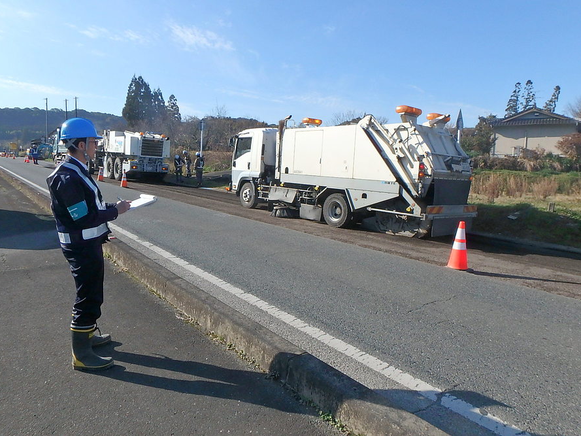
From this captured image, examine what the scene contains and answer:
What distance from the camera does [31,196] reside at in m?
14.4

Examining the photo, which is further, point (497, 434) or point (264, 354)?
point (264, 354)

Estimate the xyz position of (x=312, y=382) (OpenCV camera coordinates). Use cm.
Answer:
(15, 111, 294)

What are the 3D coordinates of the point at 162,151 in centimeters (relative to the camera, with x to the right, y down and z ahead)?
(-788, -406, 2660)

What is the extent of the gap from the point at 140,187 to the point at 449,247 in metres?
16.7

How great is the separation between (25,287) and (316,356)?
3.88 metres

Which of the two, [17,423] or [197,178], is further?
[197,178]

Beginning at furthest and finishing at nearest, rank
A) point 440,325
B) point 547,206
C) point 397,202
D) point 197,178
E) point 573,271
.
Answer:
point 197,178 > point 547,206 > point 397,202 > point 573,271 > point 440,325

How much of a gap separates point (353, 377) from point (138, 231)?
714 cm

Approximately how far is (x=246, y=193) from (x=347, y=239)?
6317mm

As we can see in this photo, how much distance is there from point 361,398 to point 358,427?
0.16 m

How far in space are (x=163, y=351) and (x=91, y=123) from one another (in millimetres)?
1948

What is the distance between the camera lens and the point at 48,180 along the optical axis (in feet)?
10.8

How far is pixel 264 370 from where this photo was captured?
132 inches

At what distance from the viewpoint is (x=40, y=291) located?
5.17 meters

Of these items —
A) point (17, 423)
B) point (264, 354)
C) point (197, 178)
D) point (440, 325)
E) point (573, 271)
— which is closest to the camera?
point (17, 423)

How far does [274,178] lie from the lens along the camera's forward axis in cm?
1402

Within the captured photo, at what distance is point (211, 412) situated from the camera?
2.82 m

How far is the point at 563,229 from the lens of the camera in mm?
10876

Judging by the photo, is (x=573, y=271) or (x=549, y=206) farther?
(x=549, y=206)

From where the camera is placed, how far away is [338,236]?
10031 millimetres

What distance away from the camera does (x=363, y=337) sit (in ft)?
13.6

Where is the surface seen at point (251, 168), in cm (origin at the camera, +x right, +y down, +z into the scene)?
(-131, -167, 1471)
